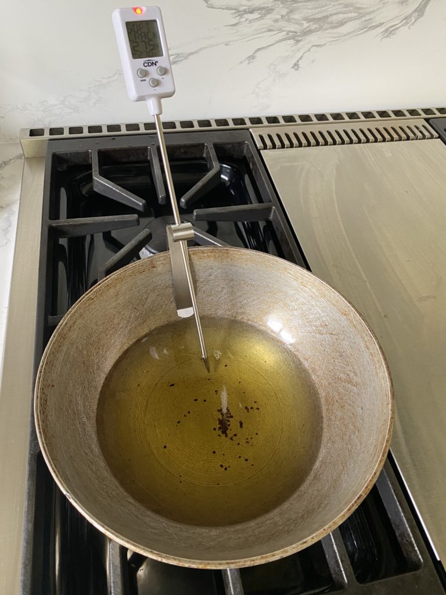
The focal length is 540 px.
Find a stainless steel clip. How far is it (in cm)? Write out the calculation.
Position in the image: (180, 266)
Endpoints: (179, 224), (183, 317)
Size in pixels = √((183 - 179)² + (317 - 224)²) = 93 px
Actual size ≈ 7.6 cm
Depth = focal length × actual size / size in pixels = 540 × 7.6 / 93 = 44.1 cm
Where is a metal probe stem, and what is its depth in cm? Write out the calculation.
Position in the image: (182, 242)
Endpoints: (155, 114), (208, 371)
Size in pixels = √((208 - 155)² + (371 - 114)²) = 262 px
Actual size ≈ 20.5 cm
Depth = focal length × actual size / size in pixels = 540 × 20.5 / 262 = 42.3 cm
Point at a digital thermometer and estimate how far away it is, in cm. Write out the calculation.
Position in the image: (154, 89)
Endpoints: (136, 9), (207, 369)
Size in pixels = √((207 - 136)² + (369 - 9)²) = 367 px
Actual size ≈ 26.7 cm
Depth = focal length × actual size / size in pixels = 540 × 26.7 / 367 = 39.3 cm
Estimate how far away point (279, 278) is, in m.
0.448
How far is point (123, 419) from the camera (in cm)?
41.7
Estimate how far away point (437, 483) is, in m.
0.403
